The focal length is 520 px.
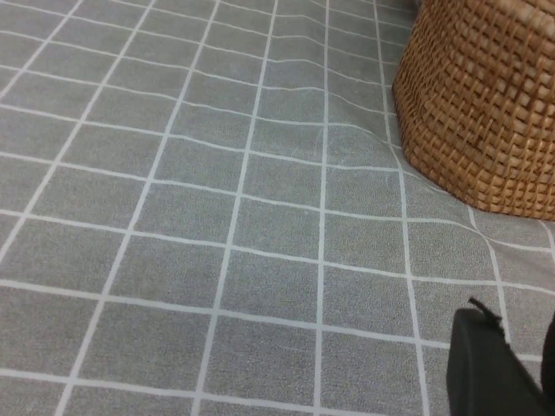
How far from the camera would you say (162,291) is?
0.785 feet

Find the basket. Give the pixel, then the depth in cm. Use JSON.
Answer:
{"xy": [538, 115], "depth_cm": 27.3}

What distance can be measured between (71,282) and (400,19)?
0.40 metres

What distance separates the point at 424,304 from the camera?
259 millimetres

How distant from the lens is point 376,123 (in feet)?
1.21

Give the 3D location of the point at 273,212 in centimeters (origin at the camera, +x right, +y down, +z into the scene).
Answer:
(-0.2, 0.2, 28.7)

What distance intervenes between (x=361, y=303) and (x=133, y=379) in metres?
0.11

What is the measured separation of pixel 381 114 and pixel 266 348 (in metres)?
0.21

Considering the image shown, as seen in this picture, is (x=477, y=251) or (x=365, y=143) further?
(x=365, y=143)

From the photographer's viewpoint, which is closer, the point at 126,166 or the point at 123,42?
the point at 126,166

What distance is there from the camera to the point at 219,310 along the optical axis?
0.780 ft

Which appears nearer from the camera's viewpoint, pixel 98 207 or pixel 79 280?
pixel 79 280

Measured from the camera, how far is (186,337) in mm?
226

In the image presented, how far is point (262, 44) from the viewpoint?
0.42 meters

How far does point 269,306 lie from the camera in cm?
24.4

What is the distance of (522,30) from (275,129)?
155mm

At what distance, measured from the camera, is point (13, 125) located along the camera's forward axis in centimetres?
30.0

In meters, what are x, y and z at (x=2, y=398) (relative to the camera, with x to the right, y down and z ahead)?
(-0.099, 0.069, 0.197)
